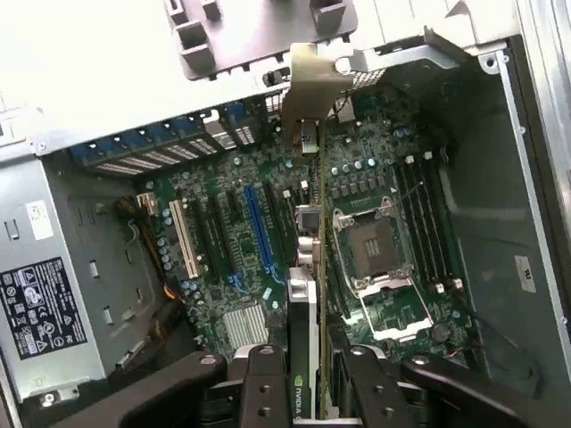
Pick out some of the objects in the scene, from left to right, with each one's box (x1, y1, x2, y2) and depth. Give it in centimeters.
1. green motherboard: [138, 88, 476, 361], 38.8 cm
2. dark gray plastic panel: [164, 0, 358, 80], 39.5 cm

